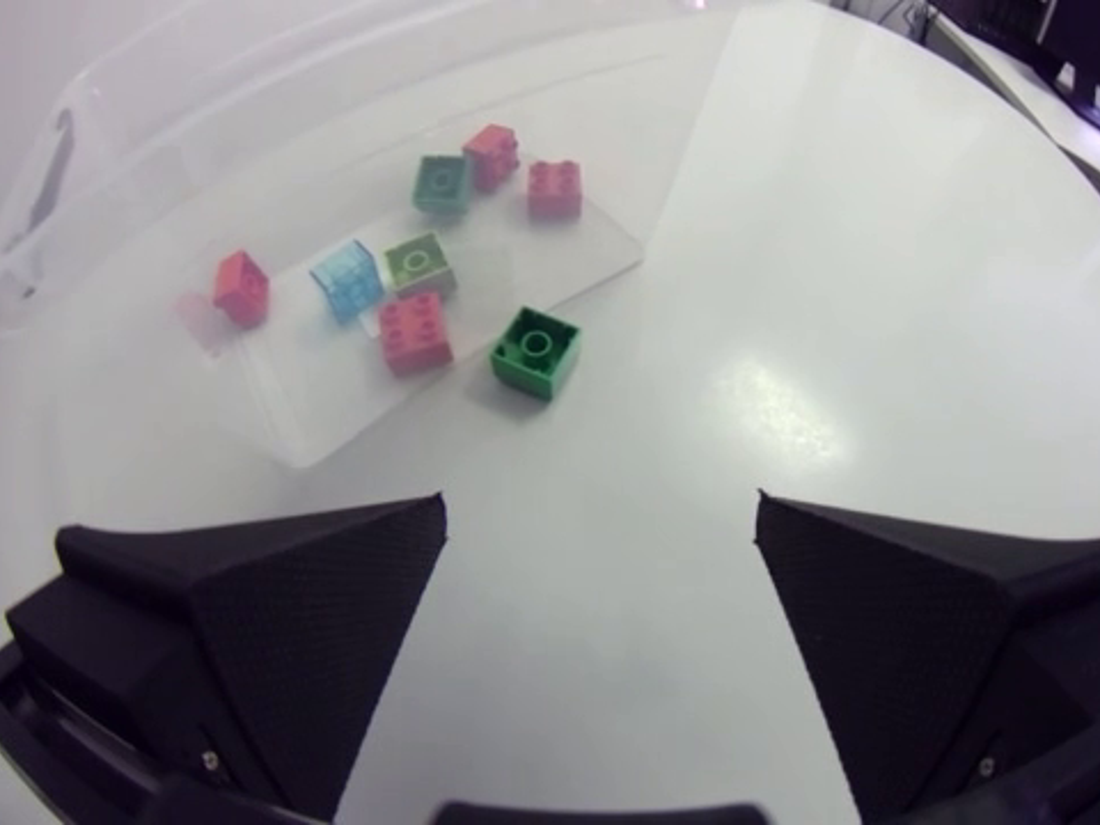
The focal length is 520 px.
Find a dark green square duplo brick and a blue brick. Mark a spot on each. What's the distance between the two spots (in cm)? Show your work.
Dark green square duplo brick: at (537, 351), depth ≈ 24.5 cm
Blue brick: at (349, 278), depth ≈ 15.2 cm
Gap in the image plane ≈ 5.5 cm
Depth gap = 24.5 - 15.2 = 9.3 cm
Straight-line distance = sqrt(gap in the image plane^2 + depth gap^2) = sqrt(5.5^2 + 9.3^2) = 10.8 cm
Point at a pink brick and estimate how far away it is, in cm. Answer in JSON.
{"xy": [415, 328], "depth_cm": 20.1}
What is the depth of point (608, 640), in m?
0.190
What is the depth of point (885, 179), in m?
0.369
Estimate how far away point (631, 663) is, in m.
0.186
